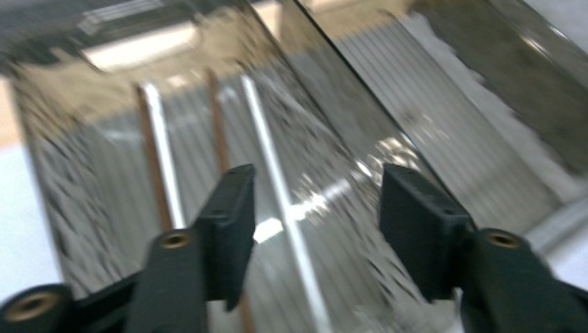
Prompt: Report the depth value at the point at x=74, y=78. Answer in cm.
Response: 22.2

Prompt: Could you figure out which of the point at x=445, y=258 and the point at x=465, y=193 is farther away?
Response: point at x=465, y=193

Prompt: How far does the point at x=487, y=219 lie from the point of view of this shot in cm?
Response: 24.7

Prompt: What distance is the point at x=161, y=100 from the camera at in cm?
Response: 26.0

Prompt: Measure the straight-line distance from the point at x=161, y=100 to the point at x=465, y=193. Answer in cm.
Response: 27.2

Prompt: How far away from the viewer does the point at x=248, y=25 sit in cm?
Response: 23.1

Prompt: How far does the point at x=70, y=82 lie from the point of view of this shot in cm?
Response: 22.3

